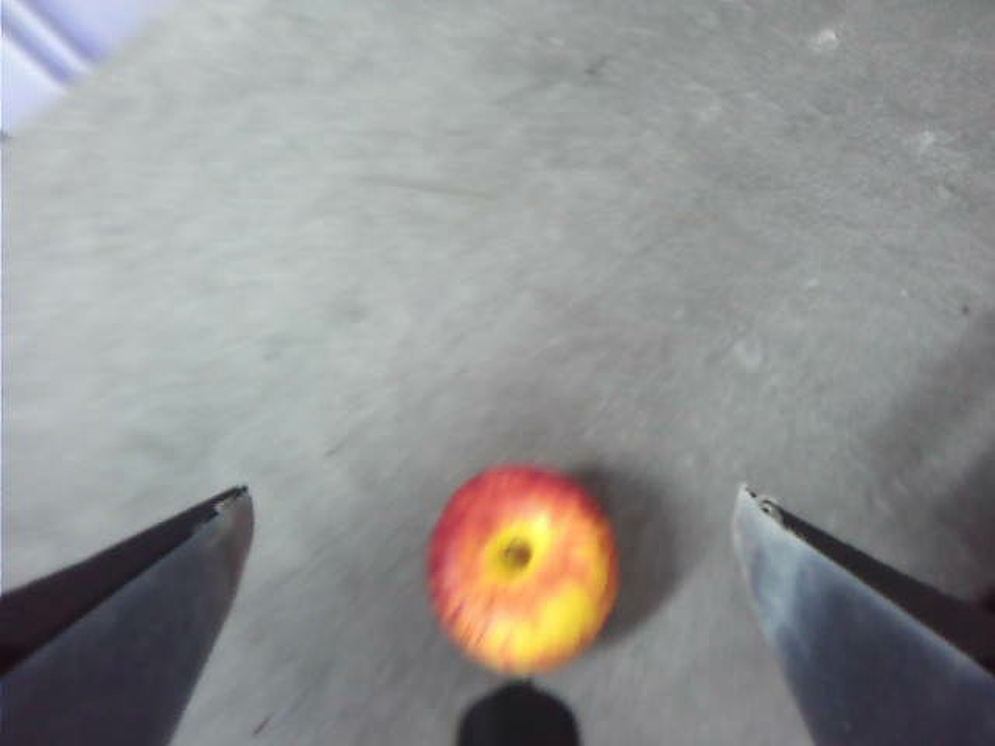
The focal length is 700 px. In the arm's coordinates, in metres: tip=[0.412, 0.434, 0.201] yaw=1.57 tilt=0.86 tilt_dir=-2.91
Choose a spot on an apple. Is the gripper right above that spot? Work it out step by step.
Apple: pixel (523, 558)
Where the gripper would land: (595, 598)
Offset right in the image ≈ -0.023 m
Offset up in the image ≈ 0.013 m
Image right, in the arm's axes = (cos(yaw), sin(yaw)) = (cos(1.57), sin(1.57)) = (0.001, 1.000)
Image up, in the arm's axes = (-sin(yaw), cos(yaw)) = (-1.000, 0.001)
Move = offset right × image right + offset up × image up = -0.023 × (0.001, 1.000) + 0.013 × (-1.000, 0.001) = (-0.013, -0.023) m
Target = tip + move = (0.412, 0.434) + (-0.013, -0.023) = (0.399, 0.411) m
Distance to move = √((-0.013)² + (-0.023)²) = 0.026 m
Lined up (within 0.02 m)? 0.026 ≥ 0.02, so no
